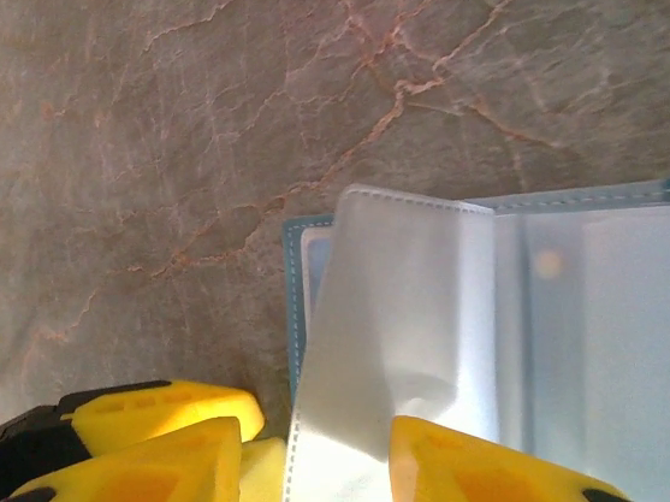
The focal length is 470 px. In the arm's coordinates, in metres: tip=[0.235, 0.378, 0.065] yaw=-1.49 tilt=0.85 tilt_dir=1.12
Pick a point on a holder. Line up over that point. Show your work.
Holder: at (296, 290)
Going straight down, the gripper lands at: (369, 415)
Error right in the picture ≈ -0.052 m
Error up in the picture ≈ 0.021 m
Picture right, in the arm's axes = (cos(yaw), sin(yaw)) = (cos(-1.49), sin(-1.49)) = (0.081, -0.997)
Picture up, in the arm's axes = (-sin(yaw), cos(yaw)) = (0.997, 0.081)
Move = error right · picture right + error up · picture up = -0.052 · (0.081, -0.997) + 0.021 · (0.997, 0.081) = (0.017, 0.054) m
Target = tip + move = (0.235, 0.378) + (0.017, 0.054) = (0.252, 0.432) m
Length of the move = √(0.017² + 0.054²) = 0.057 m
Lined up before the move (within 0.02 m)? 0.057 ≥ 0.02, so no
